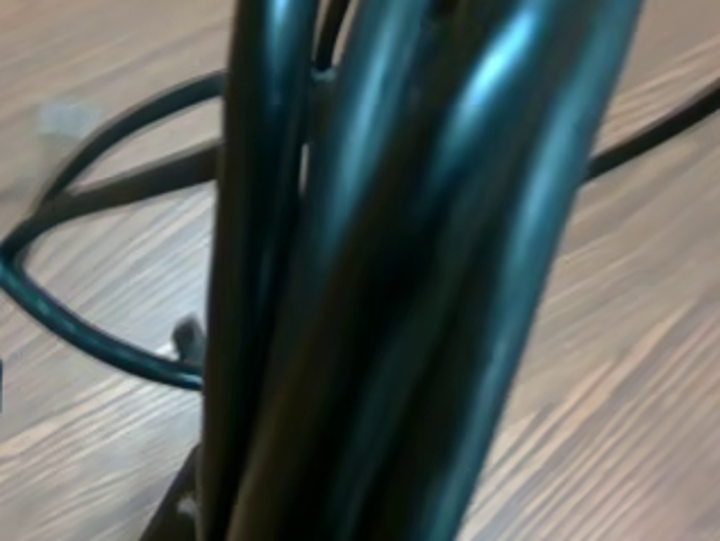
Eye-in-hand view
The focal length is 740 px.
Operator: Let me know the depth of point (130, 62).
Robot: 55.0 cm
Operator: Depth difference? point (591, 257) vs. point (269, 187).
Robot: 50.1 cm
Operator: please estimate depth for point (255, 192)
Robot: 6.7 cm
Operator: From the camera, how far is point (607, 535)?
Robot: 50.1 cm
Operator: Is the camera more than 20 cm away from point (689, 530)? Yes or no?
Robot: Yes
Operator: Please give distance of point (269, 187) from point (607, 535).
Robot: 49.7 cm
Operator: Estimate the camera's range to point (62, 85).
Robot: 53.2 cm
